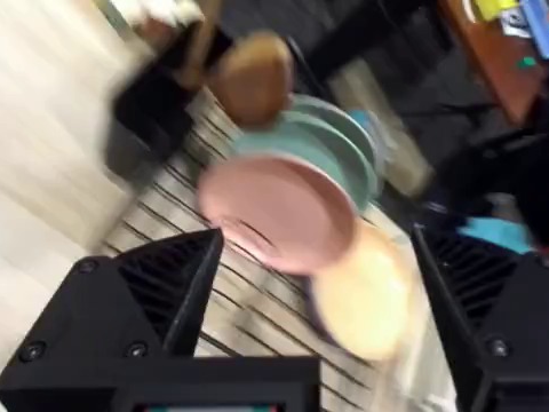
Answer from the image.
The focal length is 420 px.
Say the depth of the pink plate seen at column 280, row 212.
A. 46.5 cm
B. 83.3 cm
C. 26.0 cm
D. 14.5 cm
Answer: A
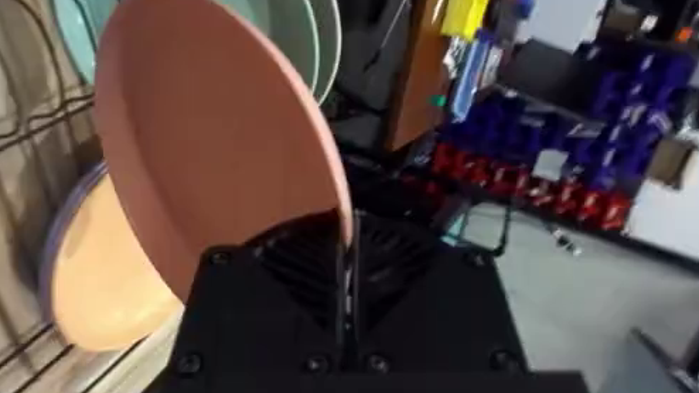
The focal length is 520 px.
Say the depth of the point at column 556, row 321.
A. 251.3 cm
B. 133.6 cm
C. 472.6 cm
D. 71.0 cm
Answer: A
